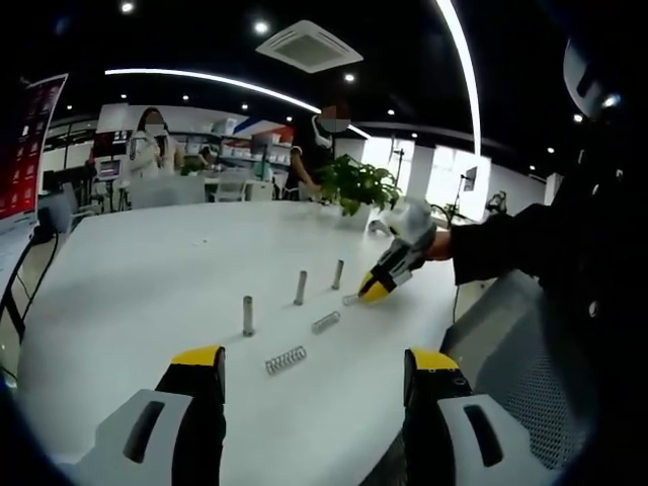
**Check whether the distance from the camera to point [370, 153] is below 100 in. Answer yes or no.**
no

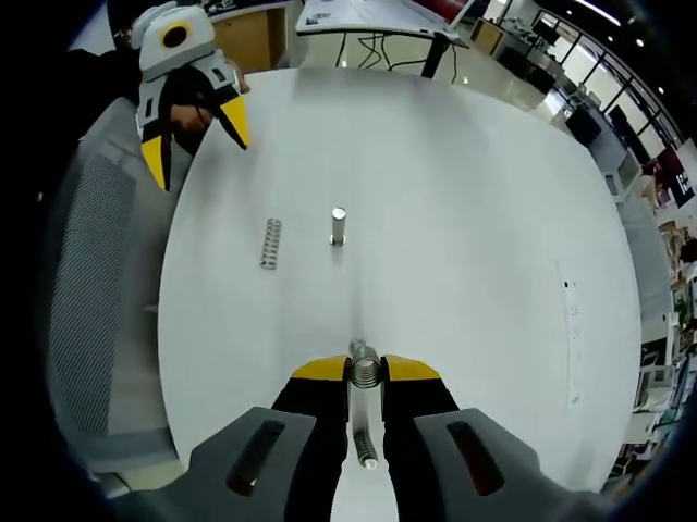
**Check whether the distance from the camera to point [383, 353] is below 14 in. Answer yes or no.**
yes

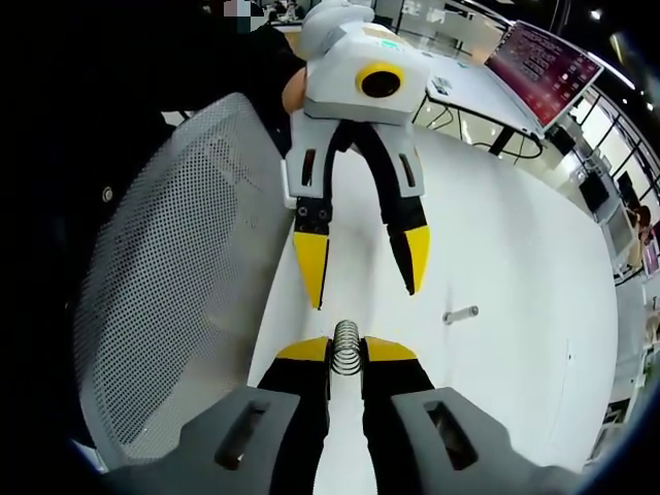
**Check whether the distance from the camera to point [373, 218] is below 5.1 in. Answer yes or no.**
no

